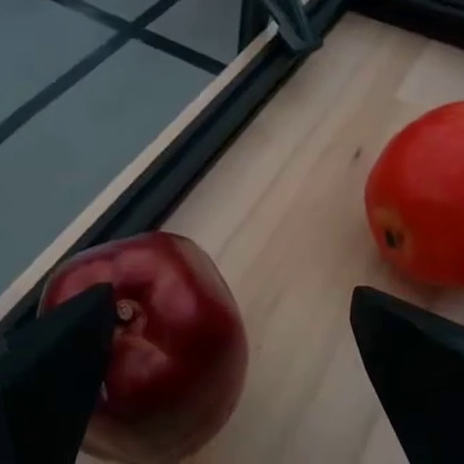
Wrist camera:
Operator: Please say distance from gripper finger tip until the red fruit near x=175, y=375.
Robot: 24 mm
